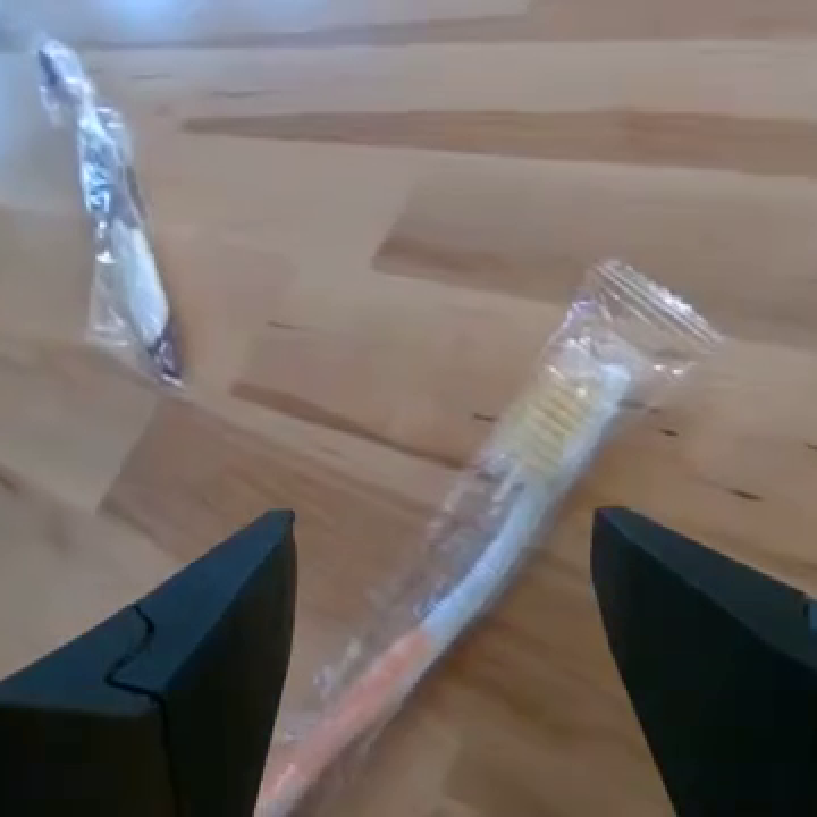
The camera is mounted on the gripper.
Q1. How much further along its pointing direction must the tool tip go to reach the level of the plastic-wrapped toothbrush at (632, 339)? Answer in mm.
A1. ~63 mm.

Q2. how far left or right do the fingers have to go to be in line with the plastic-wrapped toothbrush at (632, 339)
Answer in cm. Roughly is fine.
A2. 4 cm to the right.

